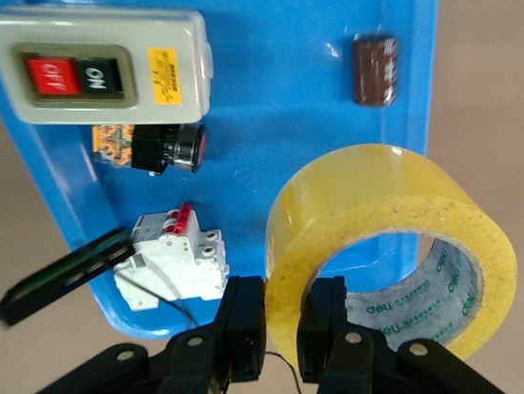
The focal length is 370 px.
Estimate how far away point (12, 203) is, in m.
0.28
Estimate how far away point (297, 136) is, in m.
0.28
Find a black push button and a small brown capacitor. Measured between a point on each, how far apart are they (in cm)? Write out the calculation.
Black push button: pixel (97, 72), depth ≈ 18.8 cm
Small brown capacitor: pixel (374, 50), depth ≈ 23.1 cm
Offset in the image plane ≈ 15.1 cm
Depth offset = 23.1 − 18.8 = 4.3 cm
Total distance = √(offset in the image plane² + depth offset²) = √(15.1² + 4.3²) = 15.7 cm
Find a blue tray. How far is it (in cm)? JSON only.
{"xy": [284, 0], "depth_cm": 23.3}
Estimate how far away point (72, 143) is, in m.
0.25
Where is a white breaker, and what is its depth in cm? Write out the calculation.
Pixel: (178, 261)
Edge pixels: (162, 213), (175, 298)
Size in the image = √((175 − 162)² + (298 − 213)²) = 86 px
True size ≈ 6.9 cm
Depth = focal length × true size / size in the image = 370 × 6.9 / 86 = 29.7 cm
